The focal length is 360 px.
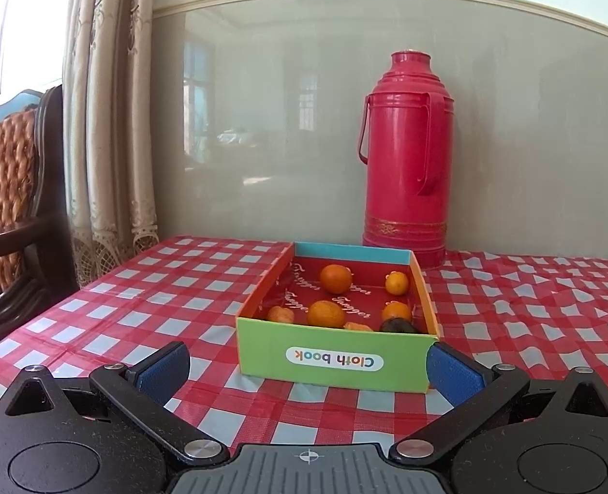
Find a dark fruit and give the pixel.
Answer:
[397, 325]

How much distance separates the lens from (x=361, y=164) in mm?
694

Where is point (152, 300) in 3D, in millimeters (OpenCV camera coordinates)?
(-198, 69, 442)

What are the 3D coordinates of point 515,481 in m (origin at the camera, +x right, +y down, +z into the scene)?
(0.036, 0.040, 0.044)

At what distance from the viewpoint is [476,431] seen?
0.063 m

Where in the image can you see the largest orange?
(336, 278)

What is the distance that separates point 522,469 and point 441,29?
760 millimetres

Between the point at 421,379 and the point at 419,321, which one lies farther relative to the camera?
the point at 419,321

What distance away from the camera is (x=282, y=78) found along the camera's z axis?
2.231ft

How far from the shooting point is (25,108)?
69.5 centimetres

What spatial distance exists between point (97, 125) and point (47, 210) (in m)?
0.262

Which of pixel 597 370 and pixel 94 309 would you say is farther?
pixel 94 309

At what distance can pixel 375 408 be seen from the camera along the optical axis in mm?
262

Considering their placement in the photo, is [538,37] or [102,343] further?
[538,37]

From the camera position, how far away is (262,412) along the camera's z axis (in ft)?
0.843

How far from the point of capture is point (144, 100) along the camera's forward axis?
26.54 inches

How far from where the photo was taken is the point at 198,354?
33.0 centimetres

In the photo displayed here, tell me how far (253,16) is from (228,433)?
2.481ft

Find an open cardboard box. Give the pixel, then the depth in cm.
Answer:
[334,361], 27.8 cm

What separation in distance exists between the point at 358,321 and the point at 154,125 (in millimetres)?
650
